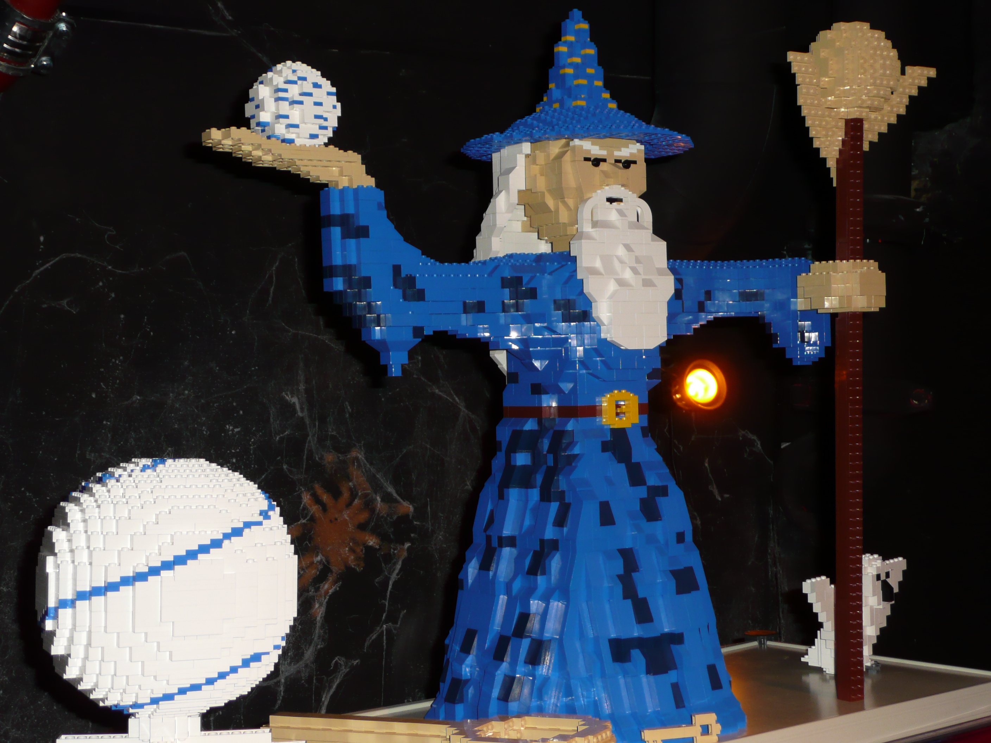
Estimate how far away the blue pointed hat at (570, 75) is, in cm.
140.0
